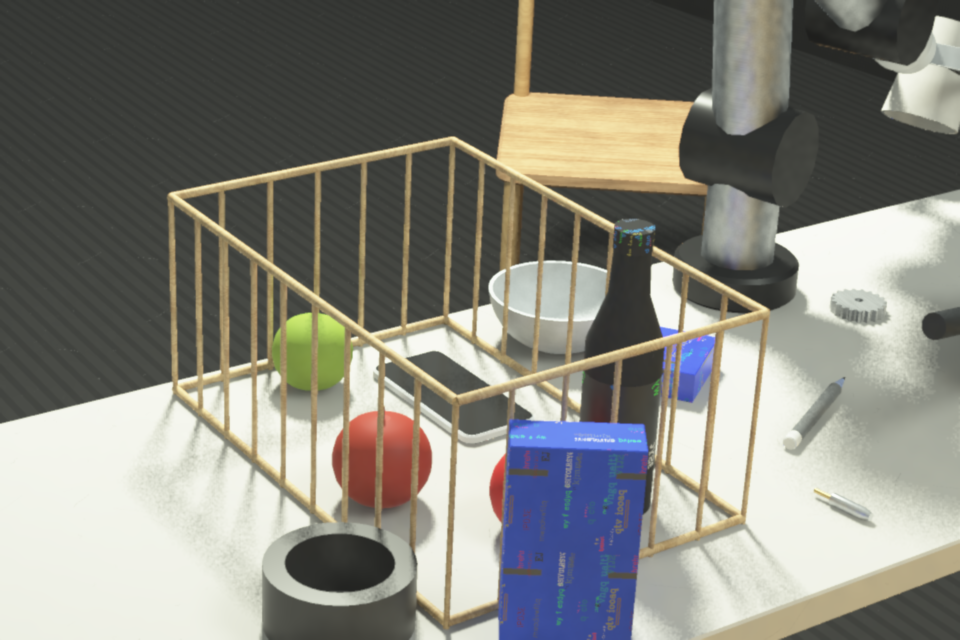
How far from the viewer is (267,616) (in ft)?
4.55

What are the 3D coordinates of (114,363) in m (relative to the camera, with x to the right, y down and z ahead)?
(-0.681, 0.081, 3.793)

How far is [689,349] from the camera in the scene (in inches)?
69.68

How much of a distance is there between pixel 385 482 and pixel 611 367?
0.19 metres

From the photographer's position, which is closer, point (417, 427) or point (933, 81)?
point (417, 427)

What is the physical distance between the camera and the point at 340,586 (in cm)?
144.9

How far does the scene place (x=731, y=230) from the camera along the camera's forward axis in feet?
6.23

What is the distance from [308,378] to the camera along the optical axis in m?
1.70

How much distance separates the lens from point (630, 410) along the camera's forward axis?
1516 mm

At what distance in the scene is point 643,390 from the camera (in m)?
1.51

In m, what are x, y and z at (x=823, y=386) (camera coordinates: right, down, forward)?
(0.300, 0.058, 1.778)

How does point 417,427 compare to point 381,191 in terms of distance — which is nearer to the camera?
point 417,427

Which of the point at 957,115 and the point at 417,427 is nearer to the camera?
the point at 417,427

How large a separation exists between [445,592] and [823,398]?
47.2cm

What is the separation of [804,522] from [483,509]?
9.73 inches

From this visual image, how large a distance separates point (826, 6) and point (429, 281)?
232.1 cm

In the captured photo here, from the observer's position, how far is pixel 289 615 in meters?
1.36
